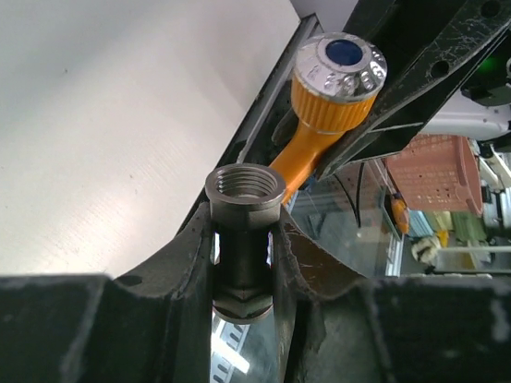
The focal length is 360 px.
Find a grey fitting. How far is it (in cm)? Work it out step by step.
Position in the image: (245, 203)
Edges: (208, 197), (282, 197)
Apparent size = 282 - 208 = 74 px
Actual size: about 2.2 cm
Depth = focal length * actual size / apparent size = 360 * 2.2 / 74 = 10.7 cm
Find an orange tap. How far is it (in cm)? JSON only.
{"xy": [340, 71], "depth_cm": 14.6}
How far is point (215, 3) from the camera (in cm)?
47.2
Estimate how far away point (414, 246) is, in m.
3.795
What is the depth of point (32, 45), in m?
0.280
